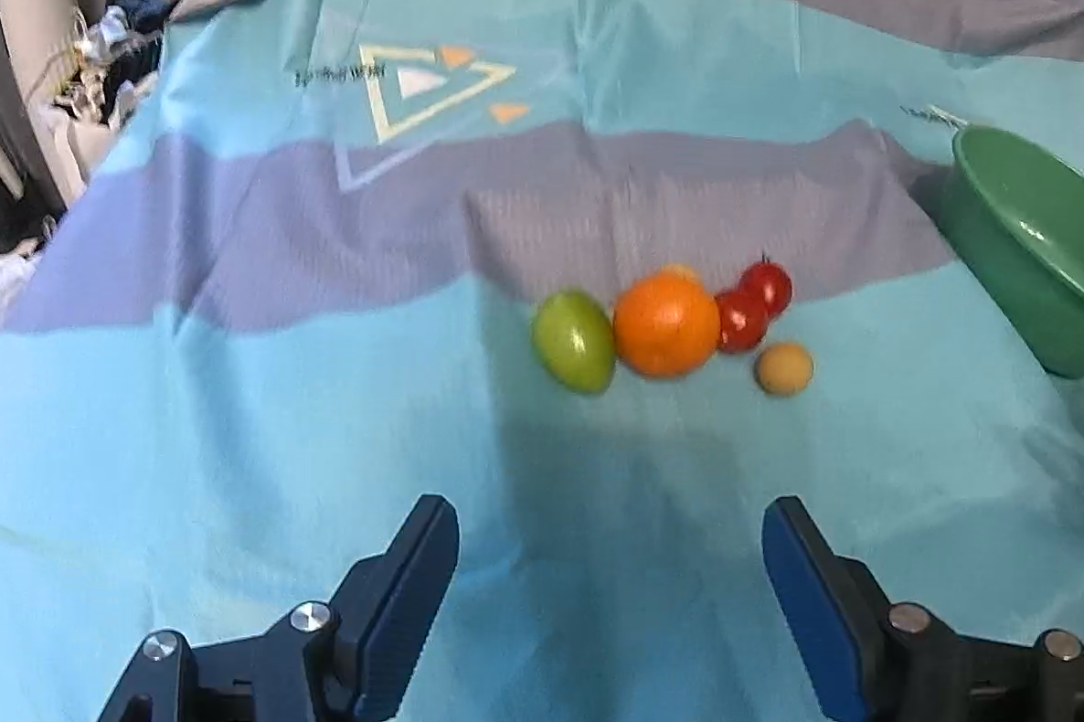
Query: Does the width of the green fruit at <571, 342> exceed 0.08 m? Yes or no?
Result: no
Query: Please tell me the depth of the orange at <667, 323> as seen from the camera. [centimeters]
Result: The orange at <667, 323> sits about 22.4 cm away.
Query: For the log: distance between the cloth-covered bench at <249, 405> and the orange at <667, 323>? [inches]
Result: My estimate is 7.1 in.
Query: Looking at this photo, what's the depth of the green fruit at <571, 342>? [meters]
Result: I'd say 0.223 m.
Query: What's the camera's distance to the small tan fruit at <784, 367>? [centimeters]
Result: The camera is 23.9 cm from the small tan fruit at <784, 367>.
